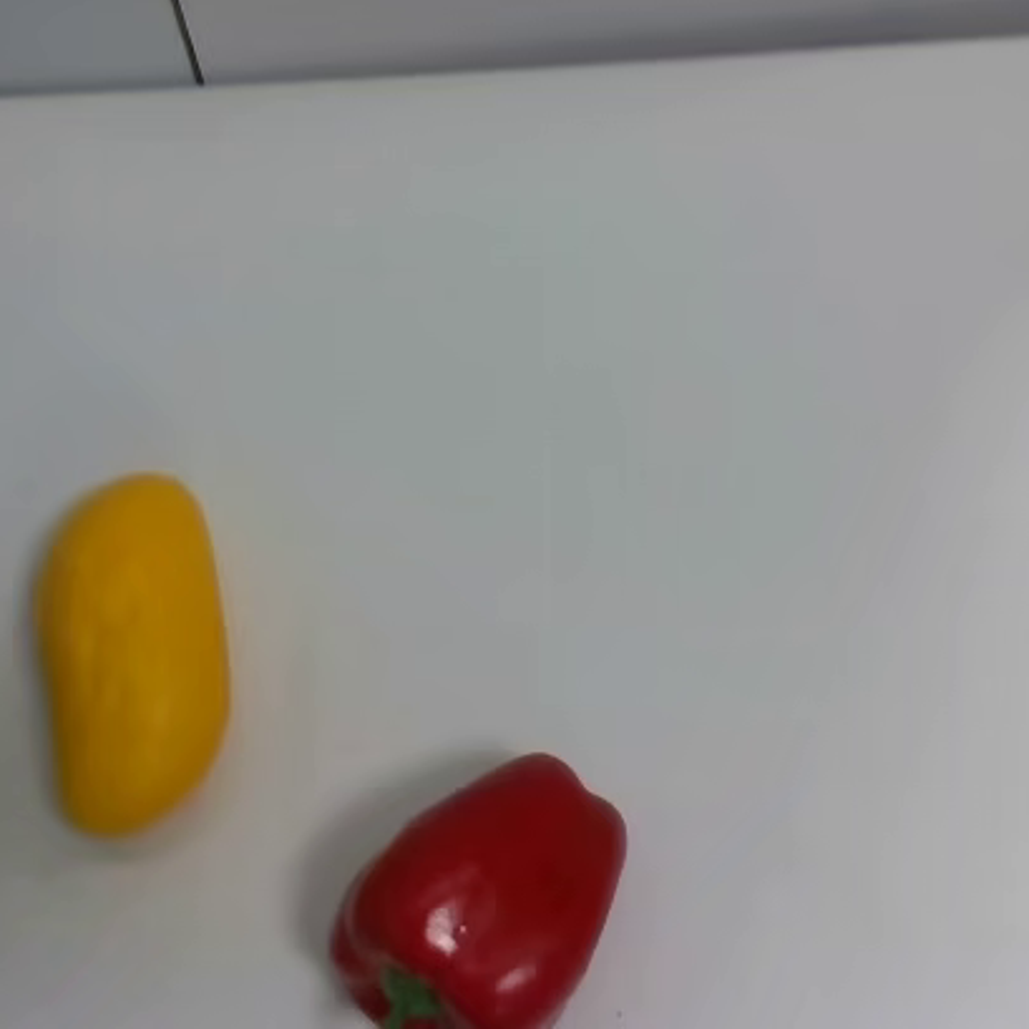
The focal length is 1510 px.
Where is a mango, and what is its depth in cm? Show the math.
Location: (129, 615)
Opposite edges: (111, 483), (158, 820)
Apparent size = √((158 - 111)² + (820 - 483)²) = 340 px
Physical size ≈ 11.6 cm
Distance = focal length · physical size / apparent size = 1510 · 11.6 / 340 = 51.5 cm
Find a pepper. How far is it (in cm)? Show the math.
Location: (471, 927)
Opposite edges: (404, 828), (571, 988)
Apparent size = √((571 - 404)² + (988 - 828)²) = 231 px
Physical size ≈ 6.5 cm
Distance = focal length · physical size / apparent size = 1510 · 6.5 / 231 = 42.5 cm
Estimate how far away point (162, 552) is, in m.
0.50
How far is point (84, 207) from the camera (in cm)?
63.6
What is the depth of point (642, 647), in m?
0.52
